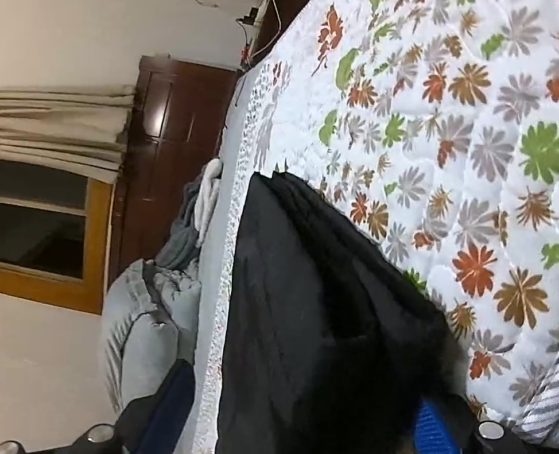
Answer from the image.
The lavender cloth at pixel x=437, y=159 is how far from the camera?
Lavender cloth not visible

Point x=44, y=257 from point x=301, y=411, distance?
286.0 centimetres

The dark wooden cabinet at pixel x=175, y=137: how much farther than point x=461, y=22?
188.4 centimetres

